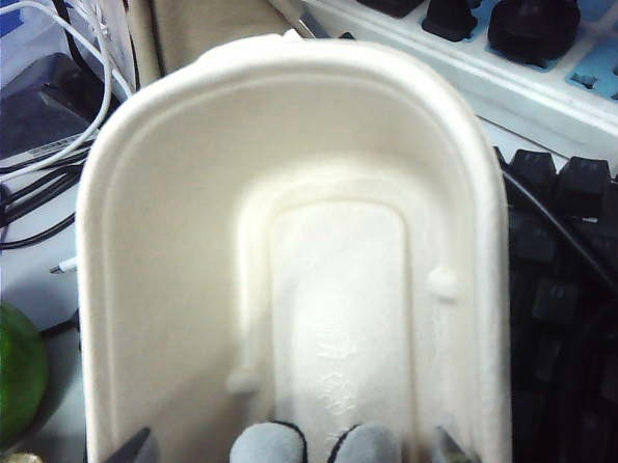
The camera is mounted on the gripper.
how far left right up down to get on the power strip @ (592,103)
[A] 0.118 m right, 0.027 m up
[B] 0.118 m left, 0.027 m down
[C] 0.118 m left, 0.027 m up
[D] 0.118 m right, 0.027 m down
A
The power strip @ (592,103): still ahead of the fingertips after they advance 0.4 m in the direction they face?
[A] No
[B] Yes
A
